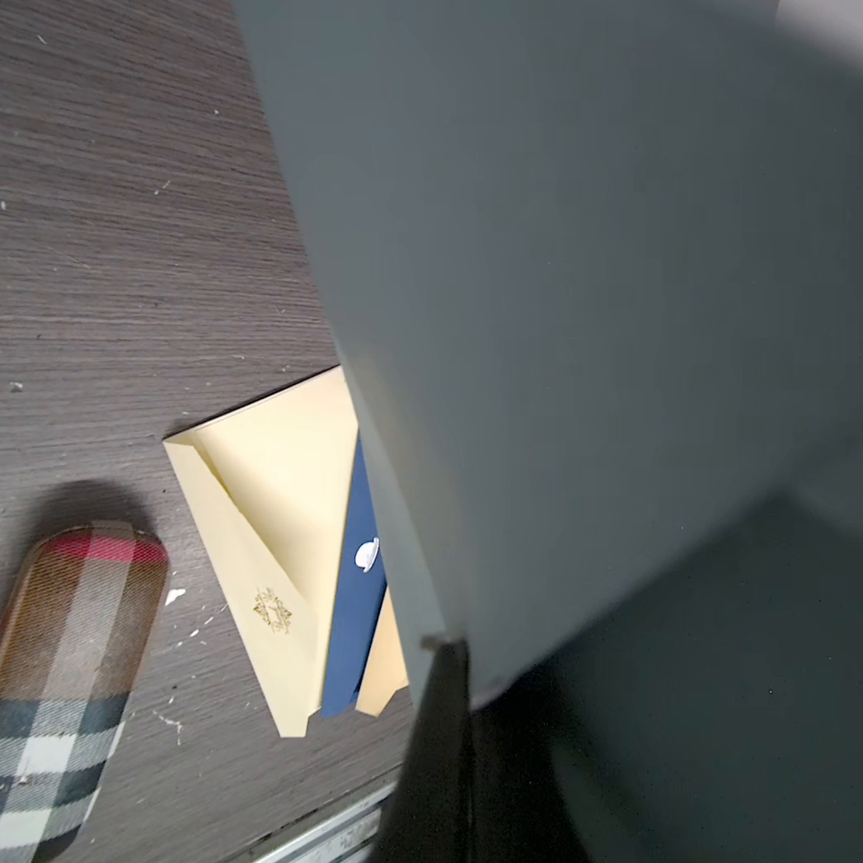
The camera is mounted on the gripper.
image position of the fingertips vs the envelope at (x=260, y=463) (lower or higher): lower
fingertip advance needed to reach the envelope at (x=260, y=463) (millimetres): 193
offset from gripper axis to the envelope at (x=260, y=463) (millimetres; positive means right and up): -115, -100
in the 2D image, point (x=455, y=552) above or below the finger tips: above
